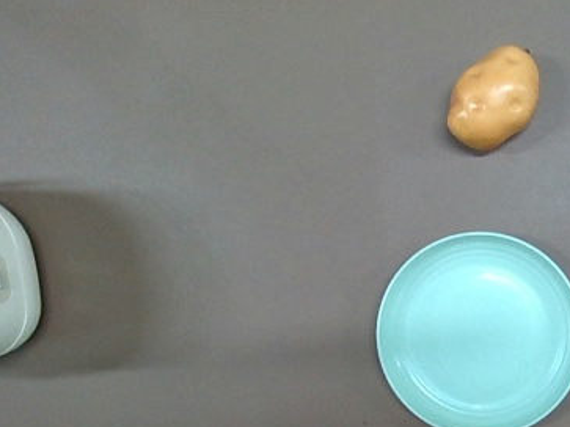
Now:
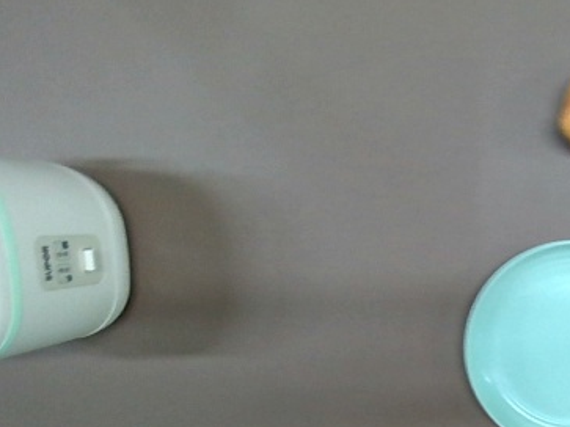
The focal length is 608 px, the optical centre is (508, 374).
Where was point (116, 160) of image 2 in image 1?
[19, 182]
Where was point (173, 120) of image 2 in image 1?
[75, 140]
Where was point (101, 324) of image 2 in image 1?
[11, 344]
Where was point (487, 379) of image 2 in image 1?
[401, 370]
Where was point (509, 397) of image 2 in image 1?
[424, 387]
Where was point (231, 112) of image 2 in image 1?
[133, 129]
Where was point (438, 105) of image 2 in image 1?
[334, 114]
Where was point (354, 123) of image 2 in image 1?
[254, 134]
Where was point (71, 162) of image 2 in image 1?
out of view
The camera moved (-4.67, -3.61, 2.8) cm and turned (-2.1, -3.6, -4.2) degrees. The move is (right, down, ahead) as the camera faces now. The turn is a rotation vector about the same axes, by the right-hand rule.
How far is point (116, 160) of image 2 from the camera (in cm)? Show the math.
Same point in image 1: (19, 182)
Lens distortion: too large to triangulate
Depth ≈ 56.3 cm
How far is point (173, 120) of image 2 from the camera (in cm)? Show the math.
Same point in image 1: (75, 140)
Lens distortion: too large to triangulate
Depth ≈ 55.0 cm
